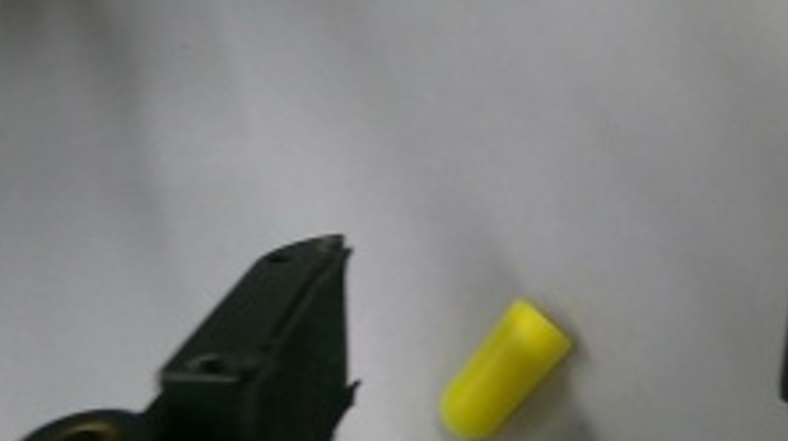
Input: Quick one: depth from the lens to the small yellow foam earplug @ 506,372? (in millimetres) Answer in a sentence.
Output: The small yellow foam earplug @ 506,372 has a depth from the camera of 128 mm.
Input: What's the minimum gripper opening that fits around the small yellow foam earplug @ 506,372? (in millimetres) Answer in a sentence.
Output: To fit around the small yellow foam earplug @ 506,372, the fingers should spread 12 mm.
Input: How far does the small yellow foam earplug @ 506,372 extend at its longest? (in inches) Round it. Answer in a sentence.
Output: End to end, the small yellow foam earplug @ 506,372 spans about 1 in.
